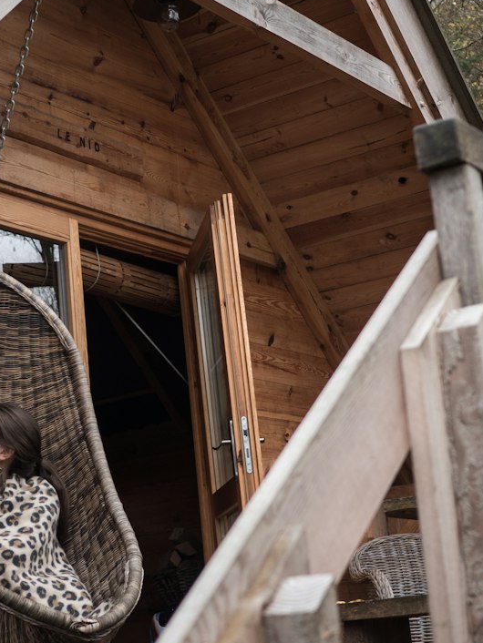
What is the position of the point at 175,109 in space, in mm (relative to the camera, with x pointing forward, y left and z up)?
(5471, 306, 989)

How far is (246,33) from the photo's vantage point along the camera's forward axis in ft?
17.4

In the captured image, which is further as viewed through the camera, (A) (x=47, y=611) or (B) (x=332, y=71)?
(B) (x=332, y=71)

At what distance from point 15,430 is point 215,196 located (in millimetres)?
2468

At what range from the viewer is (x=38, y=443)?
344 centimetres

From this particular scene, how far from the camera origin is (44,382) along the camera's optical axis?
368 cm

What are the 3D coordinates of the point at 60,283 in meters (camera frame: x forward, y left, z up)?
(4.54, 0.70, 0.14)

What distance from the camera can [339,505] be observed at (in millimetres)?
1378

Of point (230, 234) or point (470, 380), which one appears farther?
point (230, 234)

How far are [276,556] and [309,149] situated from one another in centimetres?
453

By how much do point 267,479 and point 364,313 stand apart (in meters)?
4.92

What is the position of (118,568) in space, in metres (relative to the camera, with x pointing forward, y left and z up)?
(3.17, 0.32, -0.65)

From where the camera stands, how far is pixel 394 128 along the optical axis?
5.37 meters

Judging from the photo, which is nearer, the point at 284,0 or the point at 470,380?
the point at 470,380

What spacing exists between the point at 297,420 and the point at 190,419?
1.87 metres

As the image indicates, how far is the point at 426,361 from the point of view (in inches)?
61.0

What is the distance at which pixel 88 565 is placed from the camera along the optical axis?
10.8 feet

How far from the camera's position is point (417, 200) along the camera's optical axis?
560 centimetres

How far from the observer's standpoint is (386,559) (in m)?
4.68

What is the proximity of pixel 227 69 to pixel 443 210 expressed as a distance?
3946mm

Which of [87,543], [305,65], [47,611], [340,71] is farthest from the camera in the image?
[305,65]

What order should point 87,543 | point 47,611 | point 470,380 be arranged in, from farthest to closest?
point 87,543, point 47,611, point 470,380

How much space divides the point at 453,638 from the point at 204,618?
1.58ft
